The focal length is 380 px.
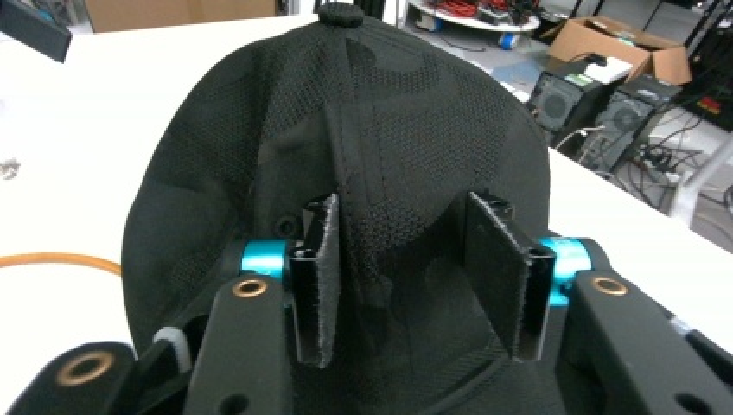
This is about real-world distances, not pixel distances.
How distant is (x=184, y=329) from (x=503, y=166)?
101 mm

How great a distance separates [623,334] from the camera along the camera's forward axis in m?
0.06

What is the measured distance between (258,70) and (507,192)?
9.0 centimetres

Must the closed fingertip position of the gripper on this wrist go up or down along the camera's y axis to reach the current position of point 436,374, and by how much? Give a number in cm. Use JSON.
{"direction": "down", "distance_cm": 4.4}

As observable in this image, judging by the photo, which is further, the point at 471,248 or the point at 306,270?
the point at 471,248

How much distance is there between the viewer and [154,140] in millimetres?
265

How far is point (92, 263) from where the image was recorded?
0.18 m

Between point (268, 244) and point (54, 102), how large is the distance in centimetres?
30.8

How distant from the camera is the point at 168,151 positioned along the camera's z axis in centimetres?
12.2

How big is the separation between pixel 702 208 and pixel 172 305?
188.3 centimetres

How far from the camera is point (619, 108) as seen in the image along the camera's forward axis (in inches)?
52.96

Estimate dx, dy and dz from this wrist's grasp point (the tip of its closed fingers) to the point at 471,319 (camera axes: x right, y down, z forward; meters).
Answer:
(0.025, 0.027, 0.007)

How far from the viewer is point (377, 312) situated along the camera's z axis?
0.11m

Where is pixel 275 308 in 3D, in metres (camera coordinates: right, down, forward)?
(-0.015, 0.017, 0.062)

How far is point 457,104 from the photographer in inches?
4.65

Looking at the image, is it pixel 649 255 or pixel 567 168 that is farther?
pixel 567 168

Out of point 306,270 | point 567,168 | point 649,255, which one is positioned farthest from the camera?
point 567,168

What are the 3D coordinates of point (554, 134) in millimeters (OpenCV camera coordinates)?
(697, -275, 1378)

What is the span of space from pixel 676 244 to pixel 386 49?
0.27 metres

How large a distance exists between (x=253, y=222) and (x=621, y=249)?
247 mm

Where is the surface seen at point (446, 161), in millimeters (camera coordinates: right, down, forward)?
(24, -14, 111)

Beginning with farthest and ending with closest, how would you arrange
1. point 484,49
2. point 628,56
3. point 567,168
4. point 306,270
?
point 484,49
point 628,56
point 567,168
point 306,270

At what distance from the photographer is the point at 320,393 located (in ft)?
0.36

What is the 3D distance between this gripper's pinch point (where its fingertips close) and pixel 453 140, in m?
0.03

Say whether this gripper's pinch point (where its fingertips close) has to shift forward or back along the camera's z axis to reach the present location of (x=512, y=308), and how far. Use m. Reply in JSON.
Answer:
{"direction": "back", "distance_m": 0.035}

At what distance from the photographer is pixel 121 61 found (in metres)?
0.35

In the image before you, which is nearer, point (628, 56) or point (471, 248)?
point (471, 248)
